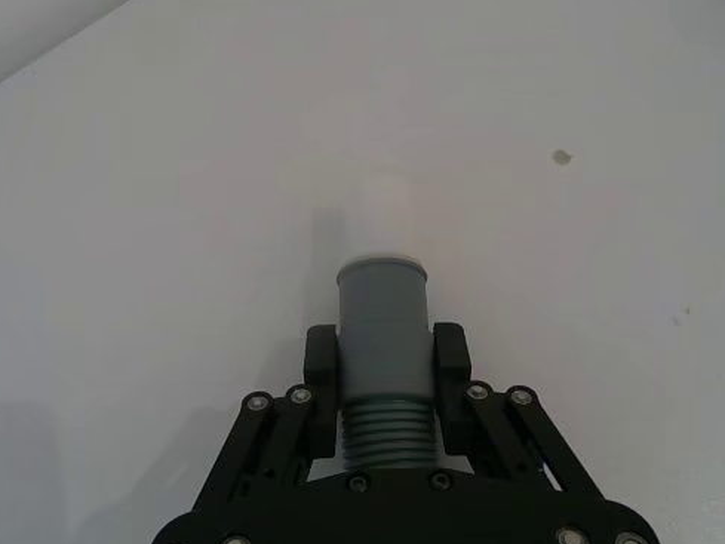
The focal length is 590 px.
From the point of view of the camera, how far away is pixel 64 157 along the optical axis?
0.220 m

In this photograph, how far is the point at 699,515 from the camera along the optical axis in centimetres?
14.8

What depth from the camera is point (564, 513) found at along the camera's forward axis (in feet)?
0.316

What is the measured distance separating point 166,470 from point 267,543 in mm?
76

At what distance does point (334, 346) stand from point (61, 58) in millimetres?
188

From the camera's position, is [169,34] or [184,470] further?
[169,34]

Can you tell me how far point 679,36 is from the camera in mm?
224

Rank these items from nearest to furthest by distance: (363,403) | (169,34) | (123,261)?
(363,403) < (123,261) < (169,34)

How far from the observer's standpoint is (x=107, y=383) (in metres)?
0.173

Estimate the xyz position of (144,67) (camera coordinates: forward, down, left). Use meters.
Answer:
(0.241, -0.084, 0.090)

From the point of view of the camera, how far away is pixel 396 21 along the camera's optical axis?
0.237 m

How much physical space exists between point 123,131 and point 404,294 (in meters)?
0.134

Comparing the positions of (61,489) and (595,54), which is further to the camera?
(595,54)

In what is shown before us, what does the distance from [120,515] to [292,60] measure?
6.81 inches

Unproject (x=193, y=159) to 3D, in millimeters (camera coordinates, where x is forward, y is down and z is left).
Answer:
(212, -41, 61)

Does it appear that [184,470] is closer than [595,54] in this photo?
Yes

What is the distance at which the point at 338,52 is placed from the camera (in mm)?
233

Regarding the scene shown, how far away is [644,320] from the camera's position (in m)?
0.174

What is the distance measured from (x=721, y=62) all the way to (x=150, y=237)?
0.217 metres

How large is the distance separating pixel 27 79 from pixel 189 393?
165 millimetres

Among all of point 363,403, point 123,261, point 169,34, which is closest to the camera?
point 363,403

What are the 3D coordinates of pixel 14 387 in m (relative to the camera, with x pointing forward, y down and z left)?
(0.177, 0.035, 0.106)

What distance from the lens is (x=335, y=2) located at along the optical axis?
0.248 m
